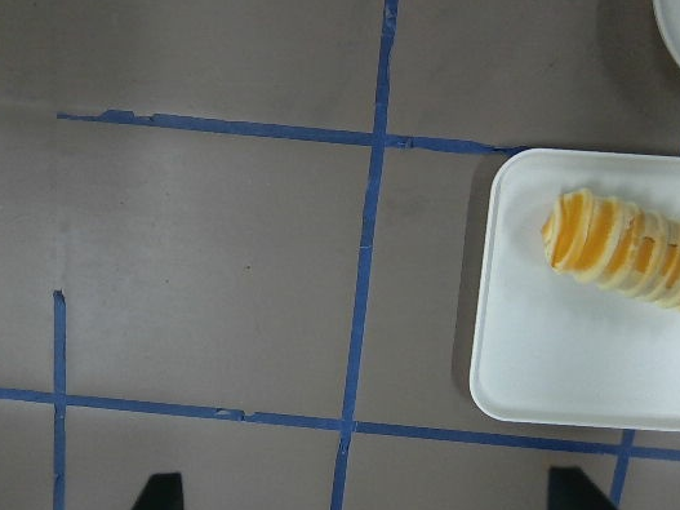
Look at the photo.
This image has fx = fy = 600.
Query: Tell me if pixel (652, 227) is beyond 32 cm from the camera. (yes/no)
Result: Yes
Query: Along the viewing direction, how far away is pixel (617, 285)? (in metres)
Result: 0.453 m
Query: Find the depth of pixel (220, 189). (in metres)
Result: 0.472 m
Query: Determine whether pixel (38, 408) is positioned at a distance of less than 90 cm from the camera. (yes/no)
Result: Yes
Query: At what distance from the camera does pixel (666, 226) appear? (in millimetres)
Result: 443 mm
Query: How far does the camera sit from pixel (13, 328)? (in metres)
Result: 0.490 m
